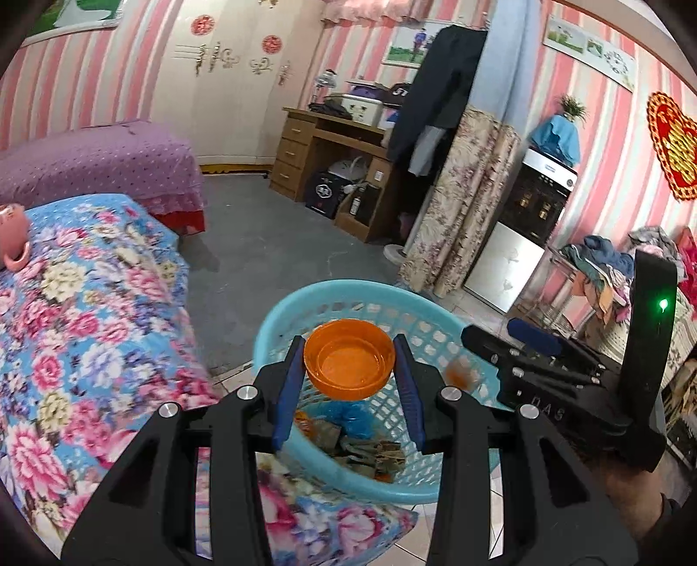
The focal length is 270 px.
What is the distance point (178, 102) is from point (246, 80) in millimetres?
676

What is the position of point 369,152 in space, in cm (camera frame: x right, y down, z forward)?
(13.4, -78.7, 157.0)

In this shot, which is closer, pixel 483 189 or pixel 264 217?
pixel 483 189

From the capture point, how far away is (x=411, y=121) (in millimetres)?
1225

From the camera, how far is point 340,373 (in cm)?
10.8

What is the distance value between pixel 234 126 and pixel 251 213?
1.166 meters

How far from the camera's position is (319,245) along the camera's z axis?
1.541 metres

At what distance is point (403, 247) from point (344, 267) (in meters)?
0.552

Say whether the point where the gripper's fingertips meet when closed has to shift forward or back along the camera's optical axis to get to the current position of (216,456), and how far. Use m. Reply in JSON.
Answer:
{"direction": "back", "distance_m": 0.083}

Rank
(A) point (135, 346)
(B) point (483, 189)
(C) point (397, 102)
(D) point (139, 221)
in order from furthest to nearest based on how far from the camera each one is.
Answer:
(C) point (397, 102)
(B) point (483, 189)
(D) point (139, 221)
(A) point (135, 346)

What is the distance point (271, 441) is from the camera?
0.061 meters

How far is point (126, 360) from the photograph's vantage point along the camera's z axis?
13.6 centimetres

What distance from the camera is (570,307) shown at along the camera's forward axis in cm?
122.4

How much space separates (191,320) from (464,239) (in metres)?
1.174

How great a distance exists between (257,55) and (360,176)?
1.623m

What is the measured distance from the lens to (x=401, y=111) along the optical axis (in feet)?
4.106

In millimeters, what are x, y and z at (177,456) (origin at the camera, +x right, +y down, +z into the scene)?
(-44, 46, 47)

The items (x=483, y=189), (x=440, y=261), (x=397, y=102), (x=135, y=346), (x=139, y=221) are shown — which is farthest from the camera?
(x=397, y=102)

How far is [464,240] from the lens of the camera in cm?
115.9

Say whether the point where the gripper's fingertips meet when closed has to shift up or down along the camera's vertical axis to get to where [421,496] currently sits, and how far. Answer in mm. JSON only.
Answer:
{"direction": "down", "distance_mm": 102}

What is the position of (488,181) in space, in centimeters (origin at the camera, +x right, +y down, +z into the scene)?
(62.0, -42.6, 102.8)

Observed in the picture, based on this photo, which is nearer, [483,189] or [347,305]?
[347,305]

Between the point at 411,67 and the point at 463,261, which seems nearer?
the point at 463,261

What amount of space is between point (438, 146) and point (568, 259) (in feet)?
3.042

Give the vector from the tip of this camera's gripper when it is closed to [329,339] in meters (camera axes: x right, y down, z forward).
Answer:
(-0.008, -0.007, -0.013)

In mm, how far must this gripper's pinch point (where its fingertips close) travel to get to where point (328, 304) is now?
171

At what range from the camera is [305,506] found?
0.119 m
